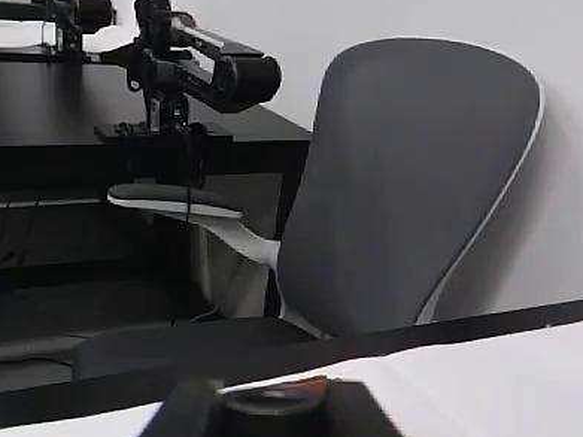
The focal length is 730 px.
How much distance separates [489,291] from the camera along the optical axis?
112.8 centimetres

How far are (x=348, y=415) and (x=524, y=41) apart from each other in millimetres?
1029

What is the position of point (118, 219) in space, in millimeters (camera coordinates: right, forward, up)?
(-626, 2641, -5)

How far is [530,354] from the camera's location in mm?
761

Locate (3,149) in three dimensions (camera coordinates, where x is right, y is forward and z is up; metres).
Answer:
(-0.488, 1.237, 0.116)

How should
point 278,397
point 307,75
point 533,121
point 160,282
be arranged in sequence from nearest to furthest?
point 278,397 < point 533,121 < point 307,75 < point 160,282

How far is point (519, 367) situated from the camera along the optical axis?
0.731m

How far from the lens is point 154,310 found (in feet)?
7.158

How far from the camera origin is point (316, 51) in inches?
59.21

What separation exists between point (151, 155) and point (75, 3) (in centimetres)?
73.9

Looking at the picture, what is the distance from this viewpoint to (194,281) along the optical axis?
220.5cm

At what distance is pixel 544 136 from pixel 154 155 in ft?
2.240

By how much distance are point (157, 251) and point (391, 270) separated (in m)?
1.436

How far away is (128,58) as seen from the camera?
4.653 feet

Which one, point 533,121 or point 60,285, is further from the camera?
point 60,285

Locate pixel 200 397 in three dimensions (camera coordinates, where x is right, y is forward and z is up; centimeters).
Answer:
(-1.3, 10.5, -2.6)

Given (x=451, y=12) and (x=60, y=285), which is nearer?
(x=451, y=12)

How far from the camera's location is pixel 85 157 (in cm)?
130.6

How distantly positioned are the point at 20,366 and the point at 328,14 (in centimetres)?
114.6

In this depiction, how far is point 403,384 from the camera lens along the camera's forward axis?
675mm

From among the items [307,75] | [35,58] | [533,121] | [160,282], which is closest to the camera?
[533,121]

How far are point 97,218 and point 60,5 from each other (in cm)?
84.8

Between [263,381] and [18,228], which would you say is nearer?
[263,381]
